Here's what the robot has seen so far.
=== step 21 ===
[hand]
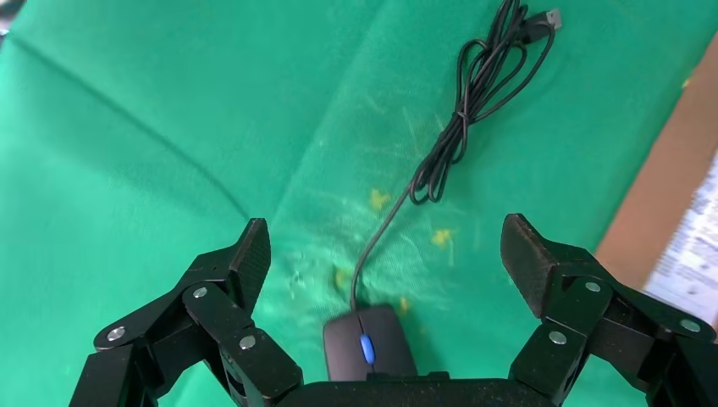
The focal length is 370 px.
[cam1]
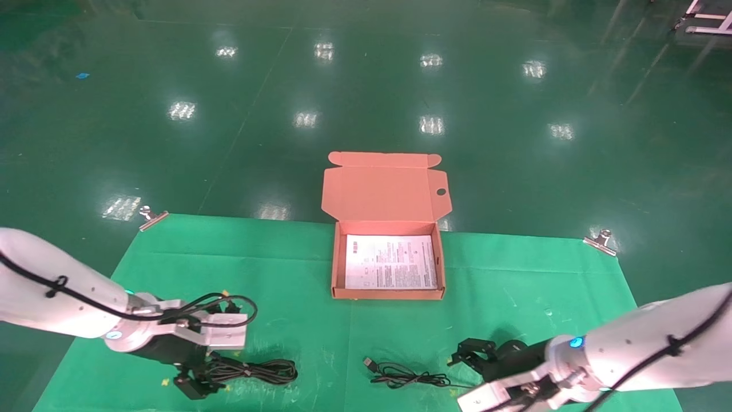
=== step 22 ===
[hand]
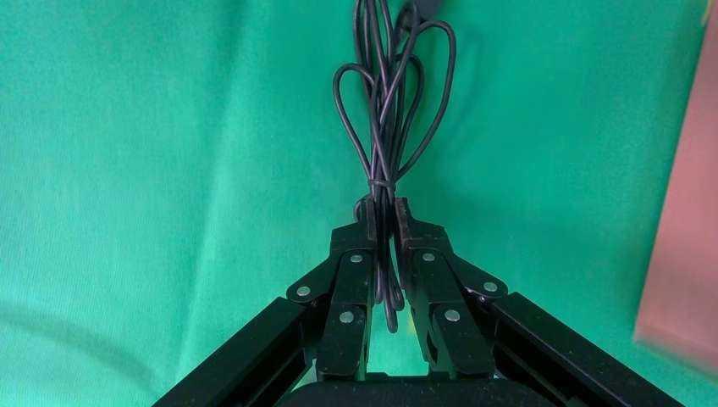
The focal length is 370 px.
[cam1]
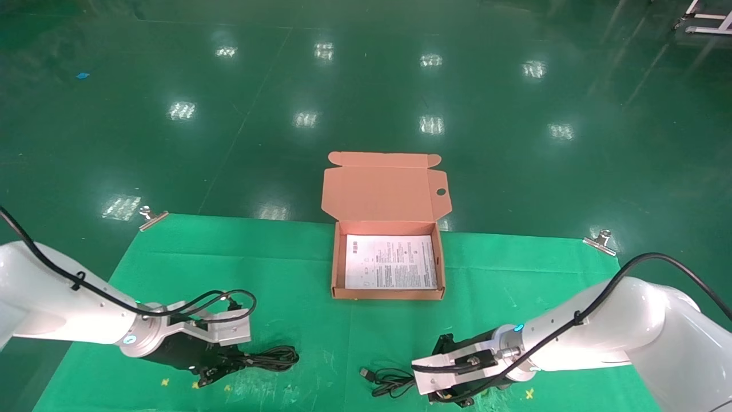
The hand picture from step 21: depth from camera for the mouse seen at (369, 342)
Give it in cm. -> 23.9 cm
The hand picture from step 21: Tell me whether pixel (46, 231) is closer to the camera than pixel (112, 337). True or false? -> False
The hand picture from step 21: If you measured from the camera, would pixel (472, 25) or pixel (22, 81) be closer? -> Pixel (22, 81)
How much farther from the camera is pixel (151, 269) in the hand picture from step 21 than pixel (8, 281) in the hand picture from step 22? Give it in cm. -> 6.7 cm
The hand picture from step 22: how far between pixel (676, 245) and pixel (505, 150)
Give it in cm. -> 13.1 cm
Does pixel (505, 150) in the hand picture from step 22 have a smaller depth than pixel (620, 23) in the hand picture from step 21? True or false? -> True
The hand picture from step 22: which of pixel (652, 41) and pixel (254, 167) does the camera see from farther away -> Pixel (652, 41)
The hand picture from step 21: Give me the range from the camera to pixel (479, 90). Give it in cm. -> 23.9 cm
